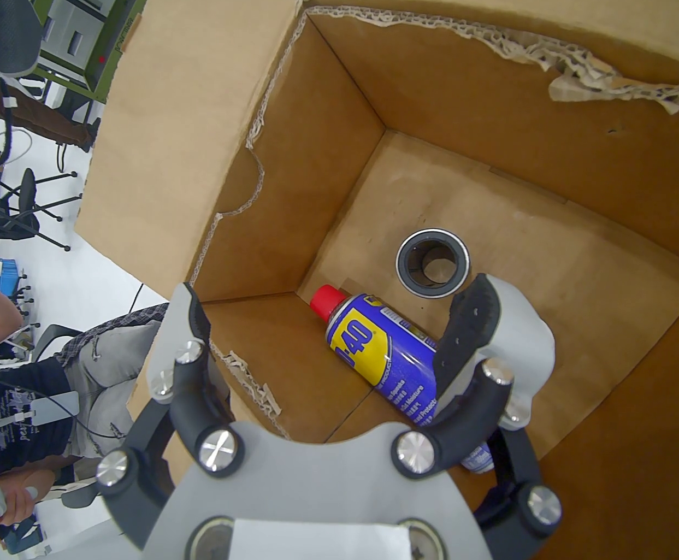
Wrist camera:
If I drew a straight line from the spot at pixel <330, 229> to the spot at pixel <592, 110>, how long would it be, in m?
around 0.238 meters
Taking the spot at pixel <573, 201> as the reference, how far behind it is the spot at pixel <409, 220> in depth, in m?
around 0.067 meters
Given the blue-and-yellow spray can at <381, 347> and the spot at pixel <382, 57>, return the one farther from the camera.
the blue-and-yellow spray can at <381, 347>
